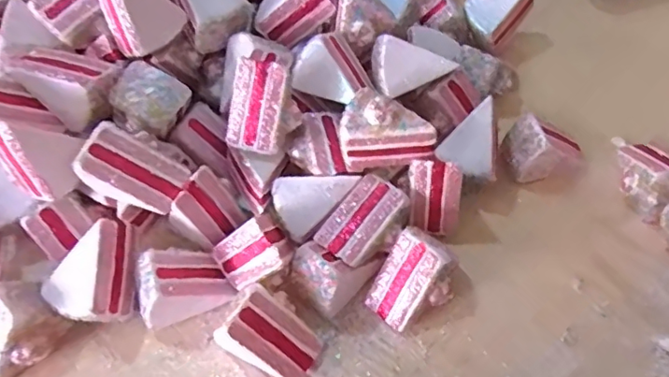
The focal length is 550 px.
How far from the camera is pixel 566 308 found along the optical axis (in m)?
0.524

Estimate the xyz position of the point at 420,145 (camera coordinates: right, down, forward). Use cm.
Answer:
(8.6, -4.2, 53.3)

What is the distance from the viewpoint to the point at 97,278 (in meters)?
0.536

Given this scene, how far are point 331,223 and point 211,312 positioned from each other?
15.2 cm

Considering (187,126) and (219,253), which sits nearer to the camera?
(219,253)

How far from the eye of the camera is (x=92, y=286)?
0.539 m

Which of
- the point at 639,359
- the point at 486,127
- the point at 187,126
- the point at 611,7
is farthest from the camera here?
the point at 611,7

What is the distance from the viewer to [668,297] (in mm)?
513

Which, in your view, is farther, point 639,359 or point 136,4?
point 136,4

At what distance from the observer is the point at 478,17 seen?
69.0cm

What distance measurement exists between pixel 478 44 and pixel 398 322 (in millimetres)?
391

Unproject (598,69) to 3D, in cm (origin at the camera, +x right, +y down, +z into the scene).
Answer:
(37.1, -16.7, 72.7)

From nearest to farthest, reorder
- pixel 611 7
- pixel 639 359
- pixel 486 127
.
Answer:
pixel 639 359 → pixel 486 127 → pixel 611 7

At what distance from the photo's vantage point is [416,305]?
519 millimetres

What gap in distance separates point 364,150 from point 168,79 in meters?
0.225

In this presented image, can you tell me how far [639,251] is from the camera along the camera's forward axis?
1.790 feet

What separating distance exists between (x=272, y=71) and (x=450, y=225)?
0.793 ft

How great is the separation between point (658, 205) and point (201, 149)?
504 millimetres

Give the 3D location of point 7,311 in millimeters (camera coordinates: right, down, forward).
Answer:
(-294, 111, 545)

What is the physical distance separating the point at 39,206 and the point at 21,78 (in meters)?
0.134

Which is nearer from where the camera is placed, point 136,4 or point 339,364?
point 339,364

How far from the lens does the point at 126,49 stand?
0.633 meters

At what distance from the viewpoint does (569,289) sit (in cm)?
53.5
